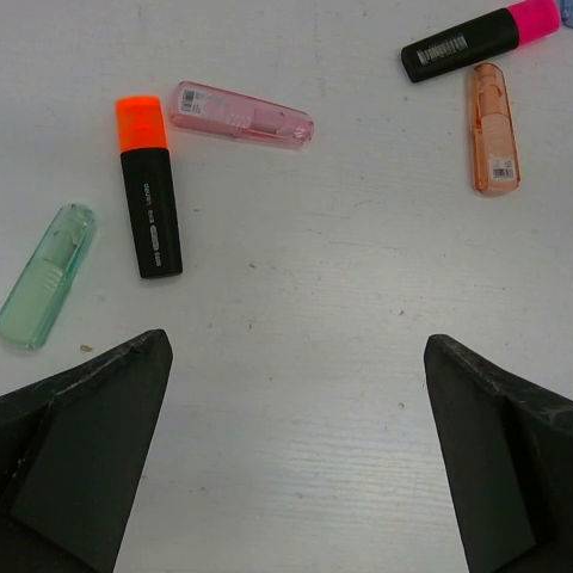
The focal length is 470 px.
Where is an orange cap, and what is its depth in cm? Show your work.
Position in the image: (139, 114)
Edges: (118, 125), (162, 120)
Apparent size = √((162 − 118)² + (125 − 120)²) = 44 px
Physical size ≈ 2.5 cm
Depth = focal length × physical size ÷ apparent size = 470 × 2.5 ÷ 44 = 26.7 cm
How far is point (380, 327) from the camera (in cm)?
28.4
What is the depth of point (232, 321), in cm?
27.6
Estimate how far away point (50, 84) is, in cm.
27.9
